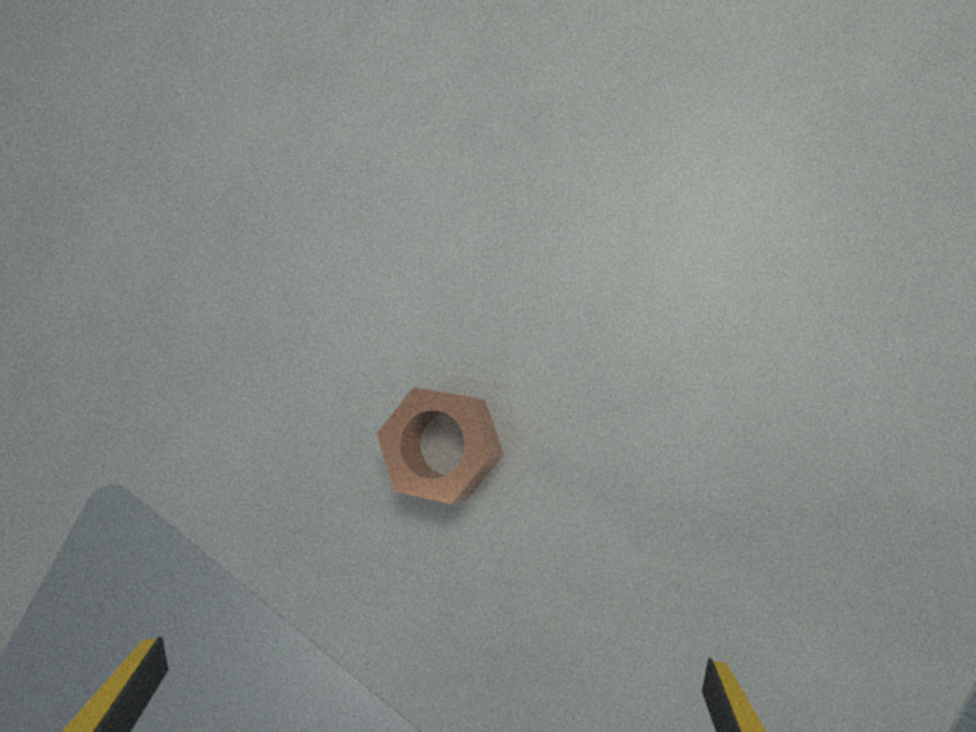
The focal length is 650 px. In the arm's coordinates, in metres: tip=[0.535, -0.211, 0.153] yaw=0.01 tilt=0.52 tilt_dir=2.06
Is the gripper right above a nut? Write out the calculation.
Nut: at (408, 450)
Going straight down, the gripper lands at: (539, 560)
Offset right in the picture: about -0.048 m
Offset up in the picture: about 0.039 m
Picture right, in the arm's axes = (cos(yaw), sin(yaw)) = (cos(0.01), sin(0.01)) = (1.000, 0.010)
Picture up, in the arm's axes = (-sin(yaw), cos(yaw)) = (-0.010, 1.000)
Move = offset right * picture right + offset up * picture up = -0.048 * (1.000, 0.010) + 0.039 * (-0.010, 1.000) = (-0.048, 0.039) m
Goal = tip + move = (0.535, -0.211) + (-0.048, 0.039) = (0.487, -0.172) m
Distance to move = sqrt((-0.048)^2 + 0.039^2) = 0.062 m
Lined up (within 0.02 m)? 0.062 >= 0.02, so no
